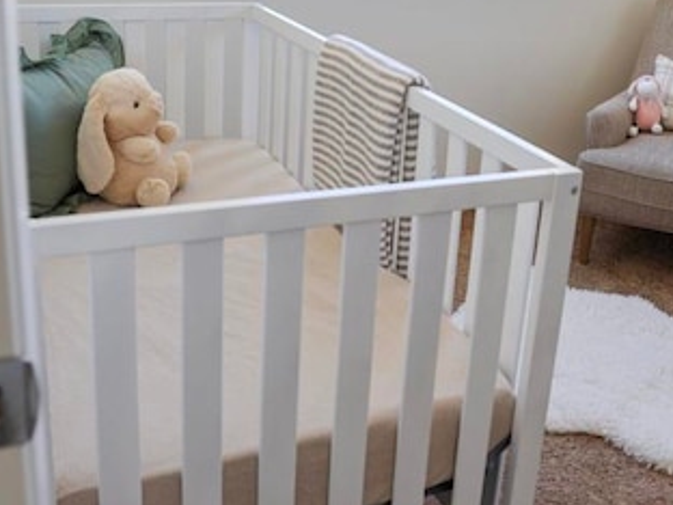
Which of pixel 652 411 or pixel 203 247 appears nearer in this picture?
pixel 203 247

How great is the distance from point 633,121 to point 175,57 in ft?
5.19

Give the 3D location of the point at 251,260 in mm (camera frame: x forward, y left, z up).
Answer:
(1826, 160, -13)

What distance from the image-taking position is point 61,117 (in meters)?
1.96

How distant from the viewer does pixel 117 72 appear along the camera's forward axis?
201cm

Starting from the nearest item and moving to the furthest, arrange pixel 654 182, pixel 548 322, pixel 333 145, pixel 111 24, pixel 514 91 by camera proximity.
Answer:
pixel 548 322, pixel 333 145, pixel 111 24, pixel 654 182, pixel 514 91

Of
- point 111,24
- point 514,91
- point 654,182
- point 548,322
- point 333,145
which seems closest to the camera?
point 548,322

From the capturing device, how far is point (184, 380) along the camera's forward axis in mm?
1170

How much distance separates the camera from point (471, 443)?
1.44m

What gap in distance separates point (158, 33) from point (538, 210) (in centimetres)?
153

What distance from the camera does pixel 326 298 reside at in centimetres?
168

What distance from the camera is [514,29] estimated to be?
3.34 metres

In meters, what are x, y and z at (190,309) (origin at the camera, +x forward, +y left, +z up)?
(1.14, 0.17, -0.07)

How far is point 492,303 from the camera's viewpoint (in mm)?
1350

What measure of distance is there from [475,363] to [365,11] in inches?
76.7

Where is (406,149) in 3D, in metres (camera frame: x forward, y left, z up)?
(1.77, -0.13, 0.19)

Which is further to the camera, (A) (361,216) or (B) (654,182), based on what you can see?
(B) (654,182)

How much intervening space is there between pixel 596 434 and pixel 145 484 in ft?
4.22

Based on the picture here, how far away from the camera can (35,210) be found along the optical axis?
6.46ft

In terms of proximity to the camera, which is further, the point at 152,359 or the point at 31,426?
the point at 152,359

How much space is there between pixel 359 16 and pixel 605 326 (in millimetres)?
1268

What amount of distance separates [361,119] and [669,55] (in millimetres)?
1996

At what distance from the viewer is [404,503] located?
1423 mm
